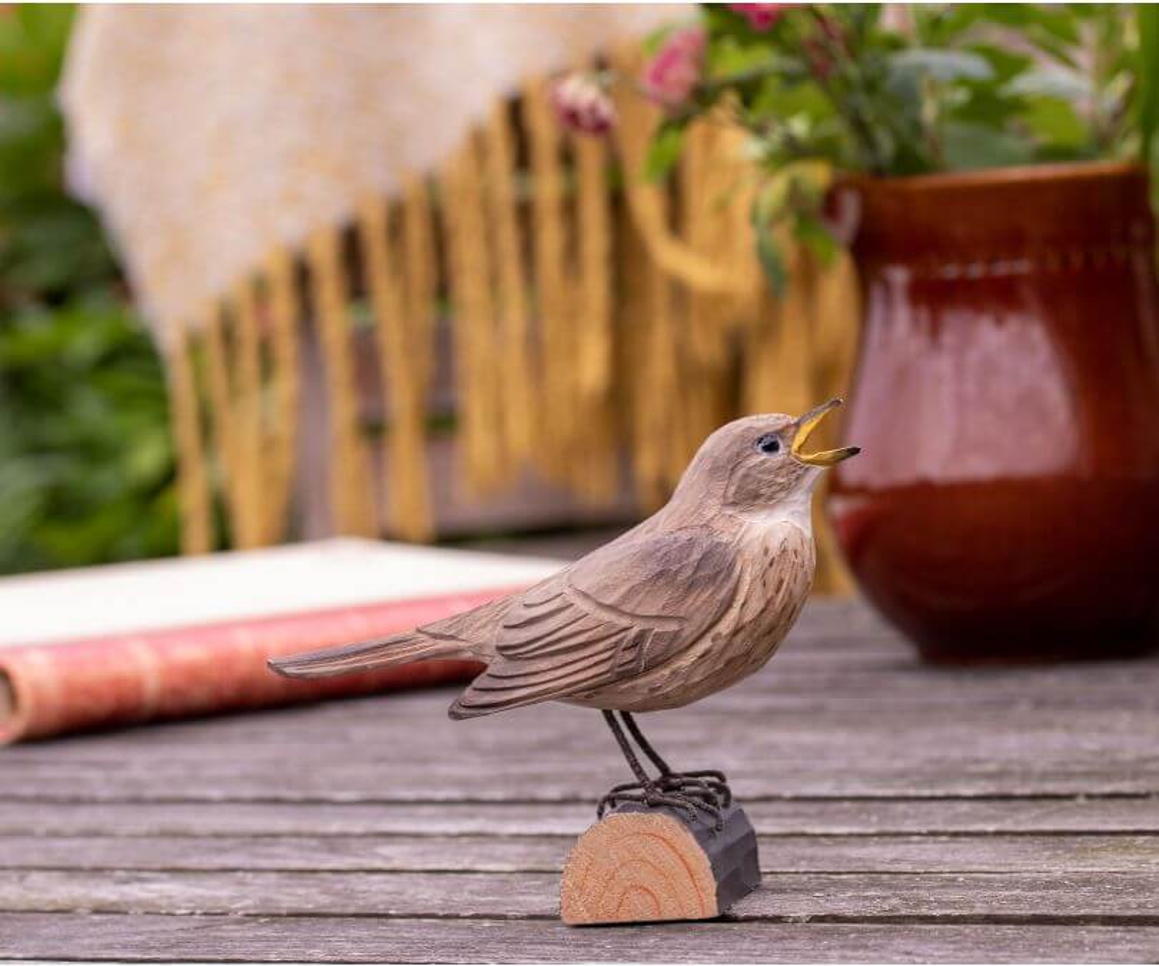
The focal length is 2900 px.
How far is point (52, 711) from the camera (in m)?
1.104
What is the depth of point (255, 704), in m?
1.179
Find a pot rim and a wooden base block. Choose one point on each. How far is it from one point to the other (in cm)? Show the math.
Pot rim: at (998, 175), depth ≈ 114.2 cm
Wooden base block: at (658, 867), depth ≈ 75.9 cm
Difference across the image ≈ 26.4 cm
Depth difference = 114.2 - 75.9 = 38.3 cm
Total distance = √(difference across the image² + depth difference²) = √(26.4² + 38.3²) = 46.5 cm
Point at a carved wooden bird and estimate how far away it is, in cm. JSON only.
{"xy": [644, 606], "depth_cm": 75.8}
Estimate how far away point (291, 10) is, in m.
1.705
